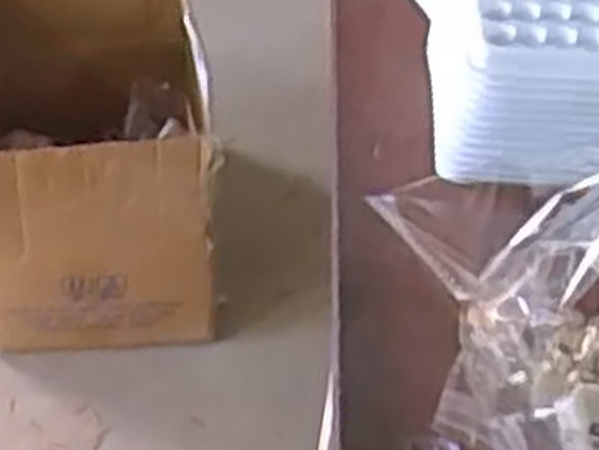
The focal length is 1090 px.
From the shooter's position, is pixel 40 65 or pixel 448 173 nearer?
pixel 448 173

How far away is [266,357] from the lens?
127.6 cm

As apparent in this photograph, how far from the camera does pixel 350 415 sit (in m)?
0.415

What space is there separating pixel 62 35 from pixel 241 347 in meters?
0.473

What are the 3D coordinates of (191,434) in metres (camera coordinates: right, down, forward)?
(-0.122, 0.234, 1.237)

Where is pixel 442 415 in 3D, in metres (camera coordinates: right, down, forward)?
(0.045, 0.063, 0.381)

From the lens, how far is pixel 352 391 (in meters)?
0.426

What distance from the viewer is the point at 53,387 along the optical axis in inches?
49.75

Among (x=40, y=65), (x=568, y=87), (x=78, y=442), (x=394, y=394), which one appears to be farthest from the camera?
(x=40, y=65)

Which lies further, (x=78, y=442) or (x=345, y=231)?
(x=78, y=442)

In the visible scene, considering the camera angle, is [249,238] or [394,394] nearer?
[394,394]

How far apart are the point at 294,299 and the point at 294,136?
30.1 cm

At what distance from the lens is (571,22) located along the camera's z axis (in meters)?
0.489

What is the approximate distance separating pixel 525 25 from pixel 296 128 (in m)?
1.121

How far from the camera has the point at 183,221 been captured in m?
1.138

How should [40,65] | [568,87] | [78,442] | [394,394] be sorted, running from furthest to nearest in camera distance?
[40,65]
[78,442]
[568,87]
[394,394]

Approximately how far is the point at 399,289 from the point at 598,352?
0.087 meters

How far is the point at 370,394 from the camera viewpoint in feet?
1.388

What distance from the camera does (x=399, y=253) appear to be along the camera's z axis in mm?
471

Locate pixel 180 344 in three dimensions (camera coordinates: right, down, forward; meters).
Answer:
(-0.141, 0.141, 1.292)

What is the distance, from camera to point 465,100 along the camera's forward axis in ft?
1.517

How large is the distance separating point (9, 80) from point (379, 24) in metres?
0.978
